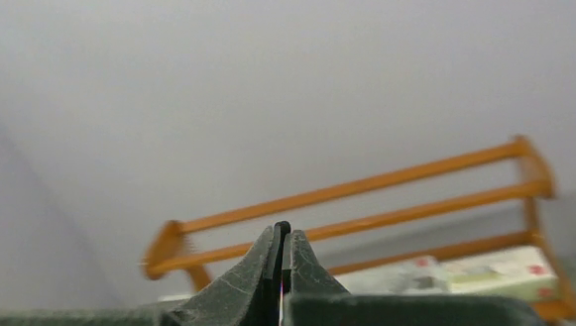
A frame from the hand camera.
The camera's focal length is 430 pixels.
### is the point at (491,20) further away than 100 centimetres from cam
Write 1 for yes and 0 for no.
0

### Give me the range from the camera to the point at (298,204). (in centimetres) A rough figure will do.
57 centimetres.

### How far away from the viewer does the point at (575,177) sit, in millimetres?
About 642 millimetres from the camera.

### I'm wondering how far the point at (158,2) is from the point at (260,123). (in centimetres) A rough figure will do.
It comes to 24 centimetres.

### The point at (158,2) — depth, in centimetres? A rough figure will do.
Roughly 67 centimetres.

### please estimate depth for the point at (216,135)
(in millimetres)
763 millimetres.

